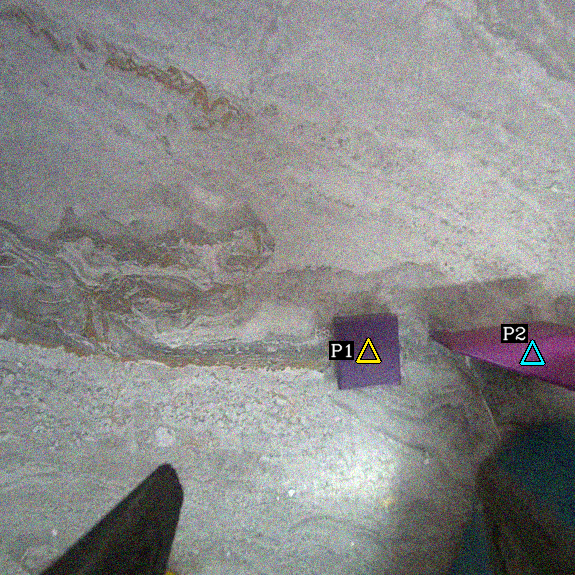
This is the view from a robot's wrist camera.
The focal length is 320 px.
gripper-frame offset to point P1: Right: 0.7 inches, up: 0.1 inches, forward: 2.2 inches.
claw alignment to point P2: Right: 3.3 inches, up: 0.3 inches.
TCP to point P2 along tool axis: 1.7 inches.
